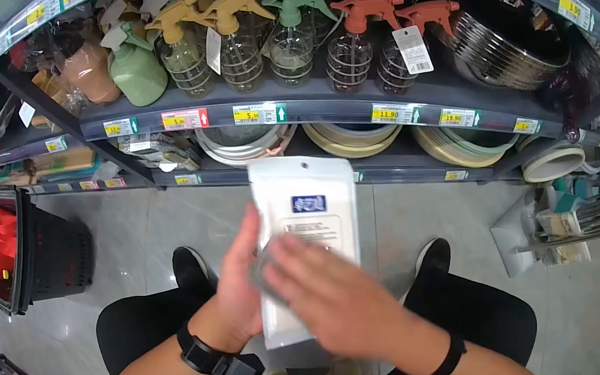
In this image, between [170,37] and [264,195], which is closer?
[264,195]

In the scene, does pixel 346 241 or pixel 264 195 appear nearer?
pixel 264 195

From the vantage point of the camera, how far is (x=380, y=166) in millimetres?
837

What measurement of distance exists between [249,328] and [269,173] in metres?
0.18

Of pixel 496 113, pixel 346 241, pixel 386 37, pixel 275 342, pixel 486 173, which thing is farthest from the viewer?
pixel 486 173

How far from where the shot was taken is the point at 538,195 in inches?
32.36

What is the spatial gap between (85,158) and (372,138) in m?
0.95

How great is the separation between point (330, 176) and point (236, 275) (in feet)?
0.53

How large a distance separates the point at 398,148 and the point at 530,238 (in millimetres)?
650

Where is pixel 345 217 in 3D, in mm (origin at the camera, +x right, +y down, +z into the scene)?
(55, 37, 338)

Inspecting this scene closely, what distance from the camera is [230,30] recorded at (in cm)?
34.6

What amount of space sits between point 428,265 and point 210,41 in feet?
2.75

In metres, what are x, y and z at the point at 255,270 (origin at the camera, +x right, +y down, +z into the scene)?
(-0.045, 0.083, 0.269)

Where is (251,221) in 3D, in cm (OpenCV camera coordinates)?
(-5.1, 3.6, 28.6)

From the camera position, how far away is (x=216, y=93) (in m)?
0.48

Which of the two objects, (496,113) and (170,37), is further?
(496,113)

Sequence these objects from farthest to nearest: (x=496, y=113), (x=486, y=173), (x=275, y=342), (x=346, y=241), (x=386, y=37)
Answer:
(x=486, y=173) → (x=496, y=113) → (x=386, y=37) → (x=346, y=241) → (x=275, y=342)

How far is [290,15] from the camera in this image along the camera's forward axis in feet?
1.11

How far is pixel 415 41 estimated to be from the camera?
1.078ft

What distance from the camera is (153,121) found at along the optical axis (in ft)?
1.88

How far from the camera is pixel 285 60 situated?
1.560ft

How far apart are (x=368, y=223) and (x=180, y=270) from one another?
64.3 centimetres

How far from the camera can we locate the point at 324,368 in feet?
2.86
